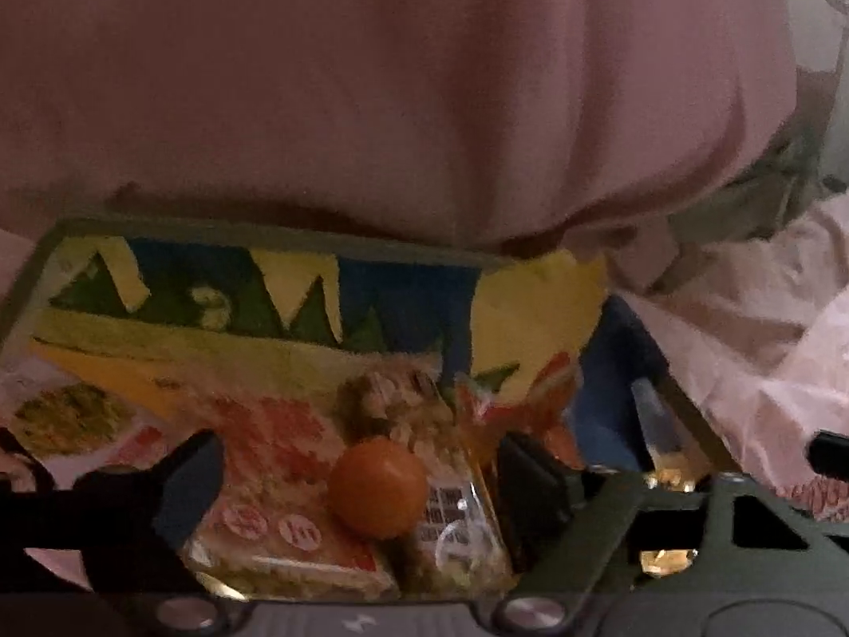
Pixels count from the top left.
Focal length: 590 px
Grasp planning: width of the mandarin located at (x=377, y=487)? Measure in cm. 3.5 cm
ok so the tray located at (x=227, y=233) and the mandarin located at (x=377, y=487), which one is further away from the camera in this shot the tray
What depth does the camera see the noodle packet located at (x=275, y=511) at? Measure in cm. 17.6 cm
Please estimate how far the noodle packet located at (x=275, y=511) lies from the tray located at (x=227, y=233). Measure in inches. 8.5 in
